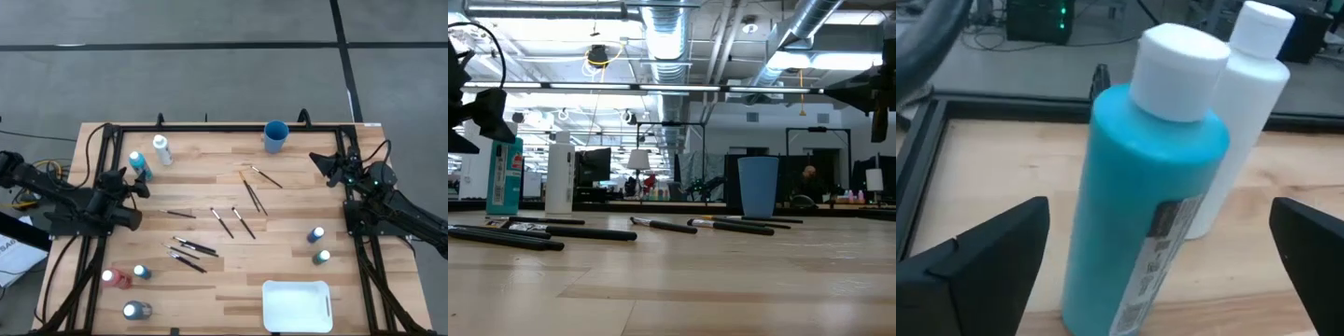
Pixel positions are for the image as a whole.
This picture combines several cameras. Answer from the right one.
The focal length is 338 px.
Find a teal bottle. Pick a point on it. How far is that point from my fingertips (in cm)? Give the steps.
Where the fingertips would meet: pixel (1167, 213), depth: about 11.0 cm
Teal bottle: pixel (1145, 203), depth: about 10.7 cm
Ahead = object depth - fingertip depth = 10.7 - 11.0 = -0.3 cm
Right of the fingertips: about -0.7 cm
Down from the fingertips: about -0.3 cm
Total distance = sqrt(ahead^2 + right^2 + down^2) = sqrt((-0.3)^2 + (-0.7)^2 + (-0.3)^2) = 0.8 cm
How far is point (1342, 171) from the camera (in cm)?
37.6
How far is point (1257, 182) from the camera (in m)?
0.33
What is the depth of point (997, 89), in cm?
198.8
